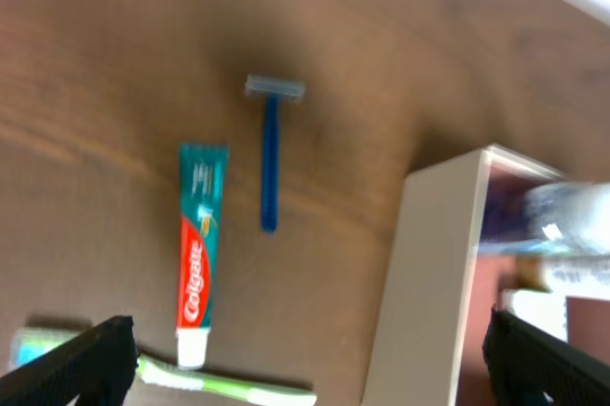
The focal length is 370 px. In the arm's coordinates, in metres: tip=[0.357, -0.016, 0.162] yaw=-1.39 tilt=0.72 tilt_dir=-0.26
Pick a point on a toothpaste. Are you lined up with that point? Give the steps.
Toothpaste: at (203, 159)
Going straight down, the gripper lands at: (215, 294)
Error right in the image: about -0.014 m
Error up in the image: about 0.093 m
Image right, in the arm's axes = (cos(yaw), sin(yaw)) = (cos(-1.39), sin(-1.39)) = (0.180, -0.984)
Image up, in the arm's axes = (-sin(yaw), cos(yaw)) = (0.984, 0.180)
Move = error right * image right + error up * image up = -0.014 * (0.180, -0.984) + 0.093 * (0.984, 0.180) = (0.089, 0.031) m
Target = tip + move = (0.357, -0.016) + (0.089, 0.031) = (0.446, 0.015) m
Length of the move = sqrt(0.089^2 + 0.031^2) = 0.094 m
Lined up (within 0.02 m)? 0.094 >= 0.02, so no
